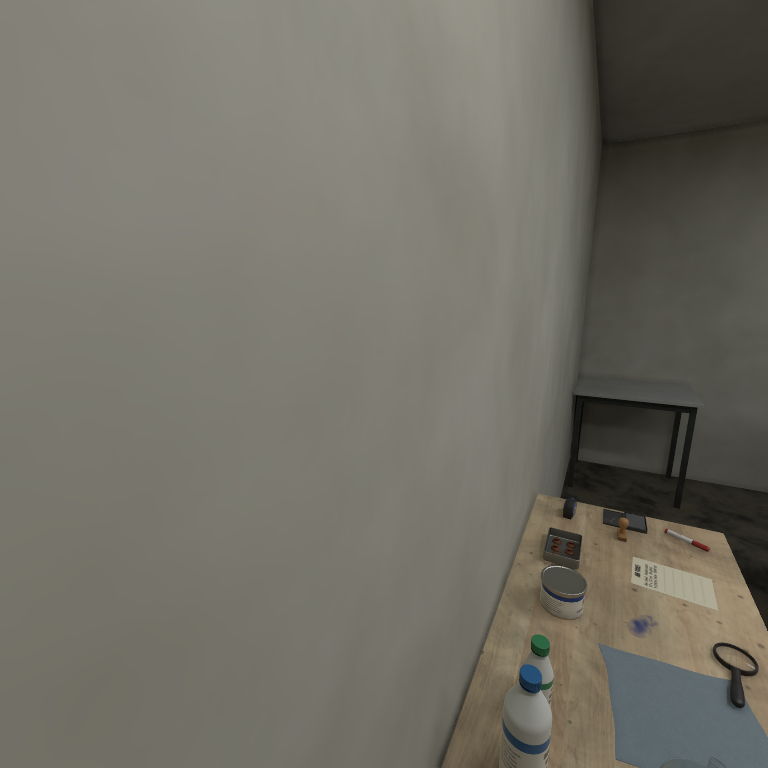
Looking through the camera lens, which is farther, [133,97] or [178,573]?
[178,573]

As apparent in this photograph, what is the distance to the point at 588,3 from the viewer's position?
164.4cm

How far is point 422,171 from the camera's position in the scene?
44.9cm

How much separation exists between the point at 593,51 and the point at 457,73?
2.210 meters

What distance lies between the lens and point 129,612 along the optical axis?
204 millimetres

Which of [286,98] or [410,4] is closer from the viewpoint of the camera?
[286,98]

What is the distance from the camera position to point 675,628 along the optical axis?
1082mm

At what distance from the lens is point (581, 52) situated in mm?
1606

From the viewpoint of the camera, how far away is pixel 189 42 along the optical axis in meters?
0.201

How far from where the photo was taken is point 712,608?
45.11 inches

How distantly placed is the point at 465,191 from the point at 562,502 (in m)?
1.514

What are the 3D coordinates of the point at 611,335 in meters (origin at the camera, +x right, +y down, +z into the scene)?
(2.178, -0.464, 3.888)

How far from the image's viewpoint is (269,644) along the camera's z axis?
0.991ft

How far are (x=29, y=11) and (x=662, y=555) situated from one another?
177.7cm

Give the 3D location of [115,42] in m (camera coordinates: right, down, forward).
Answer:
(-0.114, -0.145, 0.173)

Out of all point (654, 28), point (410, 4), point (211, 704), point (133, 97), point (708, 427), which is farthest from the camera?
point (708, 427)

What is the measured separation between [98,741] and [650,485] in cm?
442.6

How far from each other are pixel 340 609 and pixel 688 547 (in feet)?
5.066

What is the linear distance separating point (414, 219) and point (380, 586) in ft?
1.355

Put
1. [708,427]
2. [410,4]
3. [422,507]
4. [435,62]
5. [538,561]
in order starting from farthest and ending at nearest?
[708,427] > [538,561] > [422,507] > [435,62] > [410,4]

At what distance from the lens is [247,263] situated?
24.7cm

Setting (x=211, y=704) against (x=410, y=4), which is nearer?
(x=211, y=704)

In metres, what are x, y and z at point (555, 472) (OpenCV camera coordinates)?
(1.141, 0.589, 2.702)
